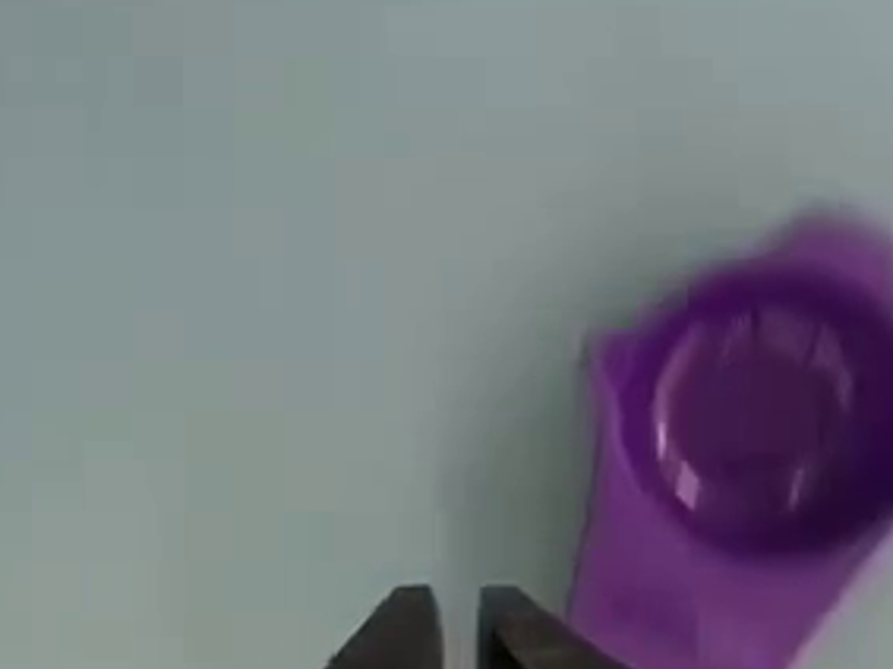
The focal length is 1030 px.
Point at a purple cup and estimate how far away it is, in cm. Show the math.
Pixel: (768, 383)
Opposite edges: (604, 337), (877, 541)
Span in pixels = √((877 − 604)² + (541 − 337)²) = 341 px
Real span ≈ 6.0 cm
Depth = focal length × real span ÷ span in pixels = 1030 × 6.0 ÷ 341 = 18.1 cm
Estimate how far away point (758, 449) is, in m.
0.183
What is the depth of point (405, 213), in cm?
19.8
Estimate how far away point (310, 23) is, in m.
0.199
